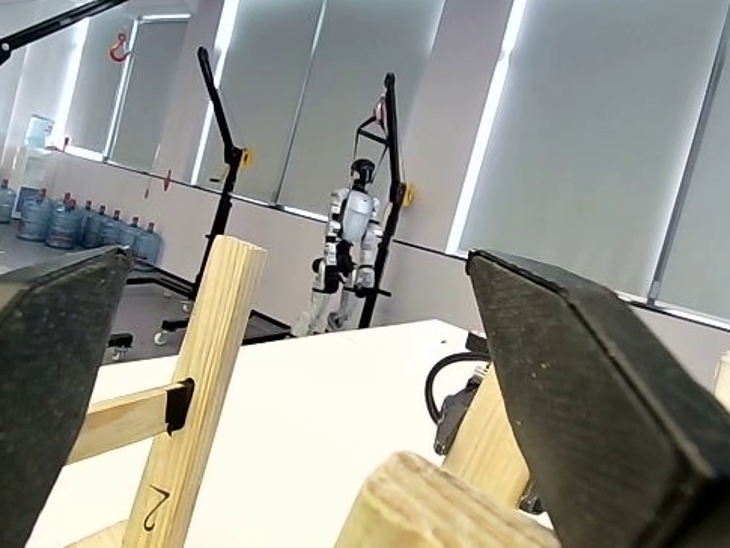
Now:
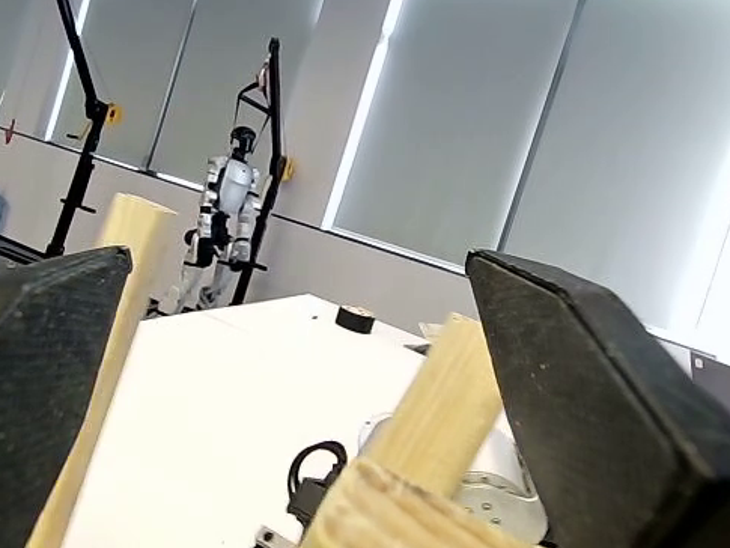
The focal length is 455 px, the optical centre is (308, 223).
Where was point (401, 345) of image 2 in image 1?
hidden
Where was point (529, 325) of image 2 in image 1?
on the gripper
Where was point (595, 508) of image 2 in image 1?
on the gripper
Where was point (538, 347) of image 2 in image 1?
on the gripper
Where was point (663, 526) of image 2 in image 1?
on the gripper
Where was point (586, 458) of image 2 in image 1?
on the gripper
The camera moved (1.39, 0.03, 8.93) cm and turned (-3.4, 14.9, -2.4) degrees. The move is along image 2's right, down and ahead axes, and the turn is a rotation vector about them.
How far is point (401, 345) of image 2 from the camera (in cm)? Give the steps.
Match in image 1: hidden, so can't triangulate
Estimated depth ~ 108.6 cm
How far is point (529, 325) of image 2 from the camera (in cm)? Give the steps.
Match in image 1: it moves with the camera, so can't triangulate
Estimated depth ~ 8.2 cm
